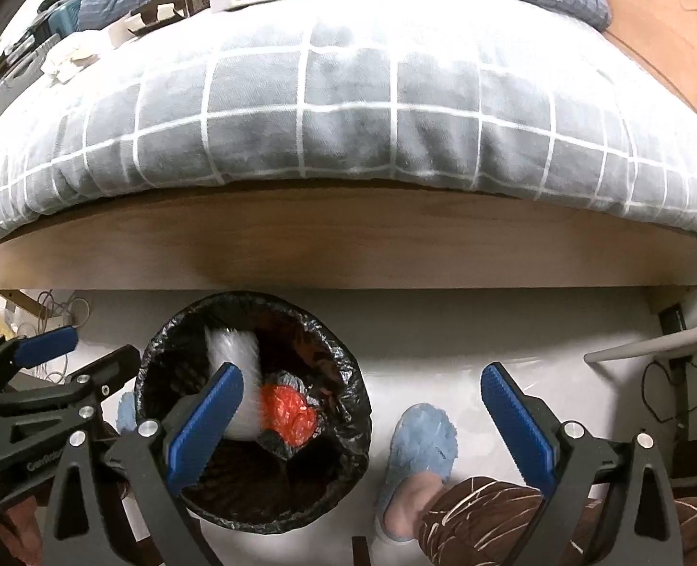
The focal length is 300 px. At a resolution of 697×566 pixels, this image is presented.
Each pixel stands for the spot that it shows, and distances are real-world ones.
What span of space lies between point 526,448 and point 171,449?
0.101 metres

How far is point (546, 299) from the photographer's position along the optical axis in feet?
1.973

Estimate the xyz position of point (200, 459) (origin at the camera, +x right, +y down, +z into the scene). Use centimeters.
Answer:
(-4.6, 5.4, 7.1)

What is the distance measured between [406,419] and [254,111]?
51.5 centimetres

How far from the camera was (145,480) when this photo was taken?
0.145 ft

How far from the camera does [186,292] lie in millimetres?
605

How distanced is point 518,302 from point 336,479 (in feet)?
1.820

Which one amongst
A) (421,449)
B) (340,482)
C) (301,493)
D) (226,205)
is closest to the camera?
(226,205)

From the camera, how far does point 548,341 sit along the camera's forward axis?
0.560m

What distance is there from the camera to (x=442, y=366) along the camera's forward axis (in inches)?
21.45

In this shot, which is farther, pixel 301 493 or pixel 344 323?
pixel 344 323

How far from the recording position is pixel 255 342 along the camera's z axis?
1.316ft

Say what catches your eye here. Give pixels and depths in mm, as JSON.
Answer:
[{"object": "red wad", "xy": [288, 414], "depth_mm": 447}, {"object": "wrap", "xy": [238, 352], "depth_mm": 373}]

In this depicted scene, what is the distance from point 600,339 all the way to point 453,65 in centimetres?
79.3

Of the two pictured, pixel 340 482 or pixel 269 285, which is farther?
pixel 269 285

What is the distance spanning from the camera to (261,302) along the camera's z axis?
12.88 inches

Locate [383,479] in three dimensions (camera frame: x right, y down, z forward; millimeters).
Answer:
(60, 367, 460)

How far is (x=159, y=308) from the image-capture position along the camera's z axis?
23.26 inches
